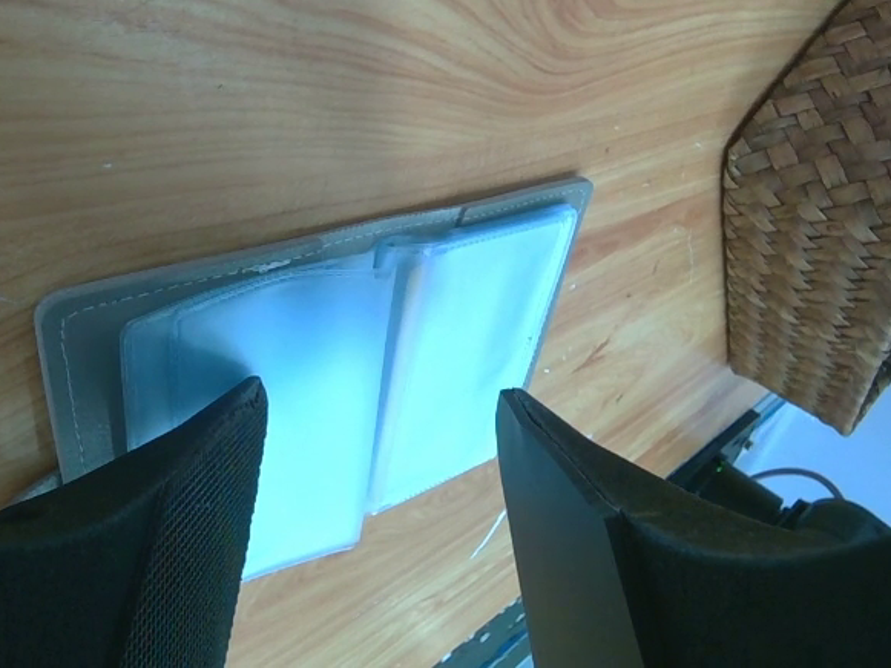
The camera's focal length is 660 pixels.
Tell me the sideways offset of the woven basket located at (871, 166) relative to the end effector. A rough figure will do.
Just about 17 centimetres right.

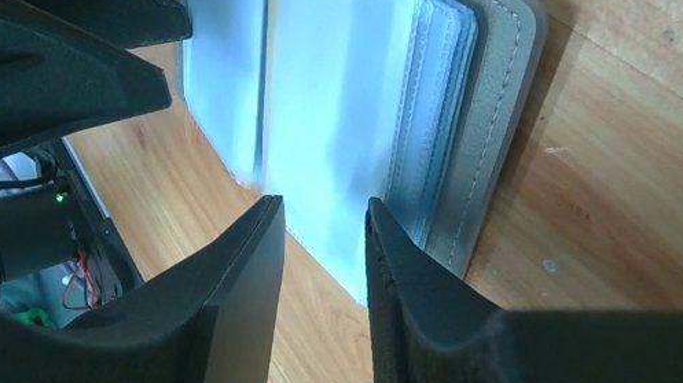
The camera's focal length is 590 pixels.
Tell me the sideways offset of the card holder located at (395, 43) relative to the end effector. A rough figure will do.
Just about 2 centimetres right.

